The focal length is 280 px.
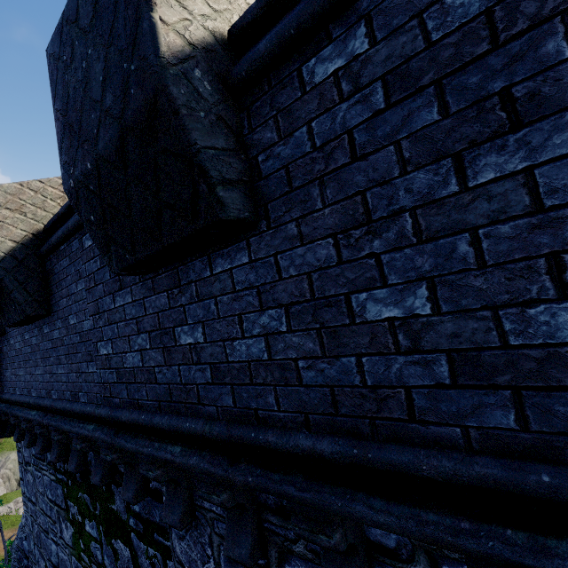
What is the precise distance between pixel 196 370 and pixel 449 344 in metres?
1.69

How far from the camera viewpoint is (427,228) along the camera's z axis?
1.17m

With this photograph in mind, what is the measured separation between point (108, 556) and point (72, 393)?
3034 mm

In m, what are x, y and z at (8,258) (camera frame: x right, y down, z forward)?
(-3.64, -0.33, 3.76)

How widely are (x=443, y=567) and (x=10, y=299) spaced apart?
528 centimetres

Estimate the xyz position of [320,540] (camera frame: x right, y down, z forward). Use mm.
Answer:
(221, 1544, 1707)

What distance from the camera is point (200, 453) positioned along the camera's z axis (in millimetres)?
2338

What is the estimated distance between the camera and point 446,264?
3.72 feet

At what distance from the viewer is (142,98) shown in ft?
4.64

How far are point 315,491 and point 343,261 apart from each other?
1345 mm

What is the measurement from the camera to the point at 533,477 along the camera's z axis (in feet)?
3.16

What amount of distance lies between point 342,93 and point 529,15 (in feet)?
2.22

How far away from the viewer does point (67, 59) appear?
1935 mm

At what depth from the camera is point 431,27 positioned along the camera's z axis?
1.12m

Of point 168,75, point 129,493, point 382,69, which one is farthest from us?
point 129,493

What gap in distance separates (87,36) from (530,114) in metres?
2.38

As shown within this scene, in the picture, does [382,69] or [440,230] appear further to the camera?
[382,69]

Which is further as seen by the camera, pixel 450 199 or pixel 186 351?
pixel 186 351

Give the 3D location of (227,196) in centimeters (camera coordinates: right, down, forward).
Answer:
(-30, -46, 150)

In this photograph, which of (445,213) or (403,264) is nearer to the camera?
(445,213)

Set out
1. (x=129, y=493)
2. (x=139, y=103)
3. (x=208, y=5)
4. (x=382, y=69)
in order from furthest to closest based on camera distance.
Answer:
(x=129, y=493)
(x=208, y=5)
(x=139, y=103)
(x=382, y=69)

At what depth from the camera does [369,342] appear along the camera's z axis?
133 centimetres

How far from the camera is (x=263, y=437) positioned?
1682 millimetres
